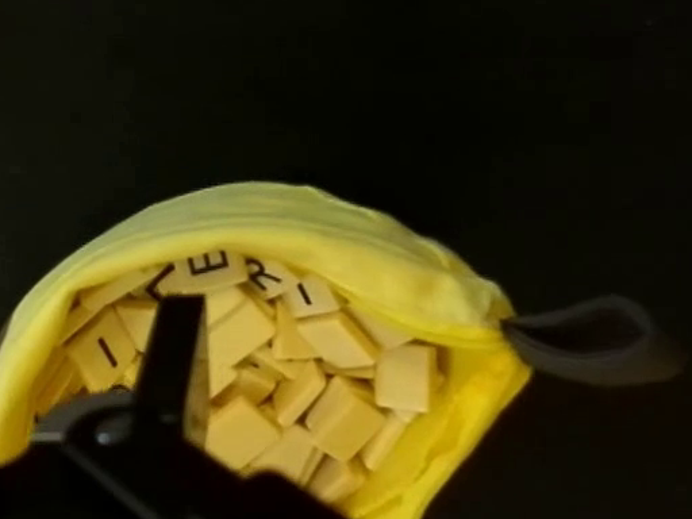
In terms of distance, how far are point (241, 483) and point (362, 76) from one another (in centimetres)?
19.2

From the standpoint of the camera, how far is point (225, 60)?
0.271m

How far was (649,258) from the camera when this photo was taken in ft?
1.000

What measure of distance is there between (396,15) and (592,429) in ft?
0.491

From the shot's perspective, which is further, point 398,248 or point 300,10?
point 300,10

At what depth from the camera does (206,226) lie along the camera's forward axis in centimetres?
23.9

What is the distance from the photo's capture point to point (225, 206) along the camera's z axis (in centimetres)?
25.9

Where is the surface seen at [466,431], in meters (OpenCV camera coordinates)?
(0.030, 0.043, 0.253)

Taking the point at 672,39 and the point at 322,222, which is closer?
the point at 322,222

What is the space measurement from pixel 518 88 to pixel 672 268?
7.6cm

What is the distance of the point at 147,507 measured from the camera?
100mm

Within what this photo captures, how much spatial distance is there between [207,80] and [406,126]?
0.058 m

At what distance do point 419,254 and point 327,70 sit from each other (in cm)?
6.7

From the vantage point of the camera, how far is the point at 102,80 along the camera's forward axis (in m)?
0.270

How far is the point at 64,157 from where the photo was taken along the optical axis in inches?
10.91

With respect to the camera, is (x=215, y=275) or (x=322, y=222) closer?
(x=322, y=222)

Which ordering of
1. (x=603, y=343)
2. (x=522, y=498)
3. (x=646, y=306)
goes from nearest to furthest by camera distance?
(x=603, y=343) < (x=646, y=306) < (x=522, y=498)

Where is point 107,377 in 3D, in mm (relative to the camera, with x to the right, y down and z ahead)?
(-67, 33, 276)

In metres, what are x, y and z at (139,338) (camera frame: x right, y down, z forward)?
(-0.058, 0.022, 0.279)

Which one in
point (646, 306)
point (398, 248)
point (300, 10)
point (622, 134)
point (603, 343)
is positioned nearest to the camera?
point (603, 343)

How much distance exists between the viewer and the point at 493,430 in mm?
325

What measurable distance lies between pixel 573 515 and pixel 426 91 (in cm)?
15.6

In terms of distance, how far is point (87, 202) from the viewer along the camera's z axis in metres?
0.283
